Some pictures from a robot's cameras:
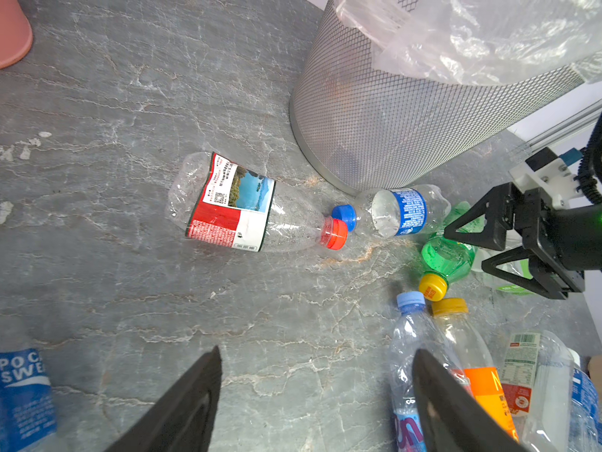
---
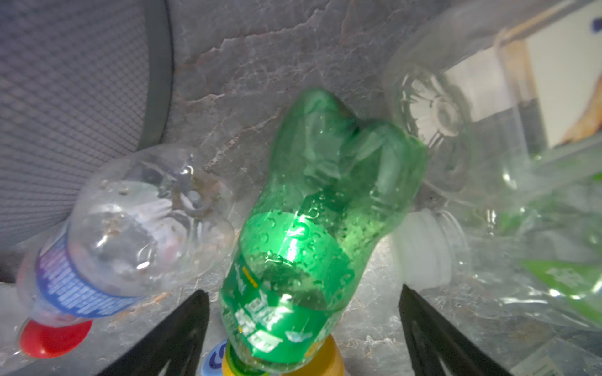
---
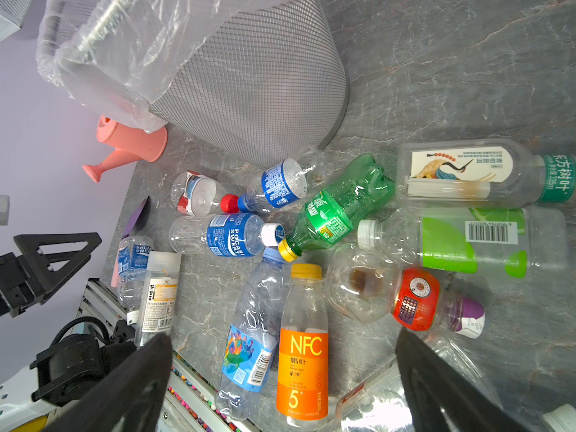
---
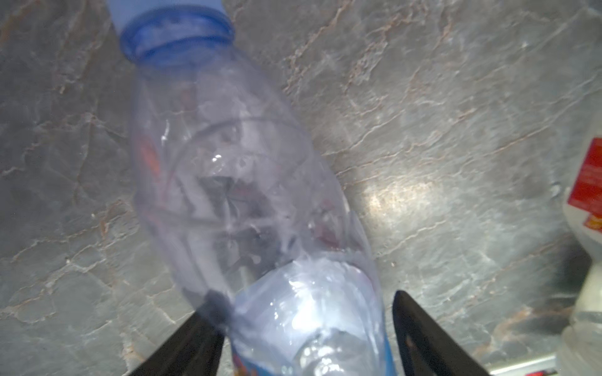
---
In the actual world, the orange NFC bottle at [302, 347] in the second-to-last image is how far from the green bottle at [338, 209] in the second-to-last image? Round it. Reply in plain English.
Best guess: 15 cm.

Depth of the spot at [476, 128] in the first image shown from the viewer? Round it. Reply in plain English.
Depth: 22 cm.

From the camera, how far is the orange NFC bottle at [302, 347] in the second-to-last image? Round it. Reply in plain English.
About 27 cm.

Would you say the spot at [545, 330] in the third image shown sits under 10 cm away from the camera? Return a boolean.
false

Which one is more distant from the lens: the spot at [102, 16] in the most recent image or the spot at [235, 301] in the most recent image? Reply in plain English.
The farther one is the spot at [102, 16] in the most recent image.

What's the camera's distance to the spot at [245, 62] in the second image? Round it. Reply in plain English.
Around 11 cm.

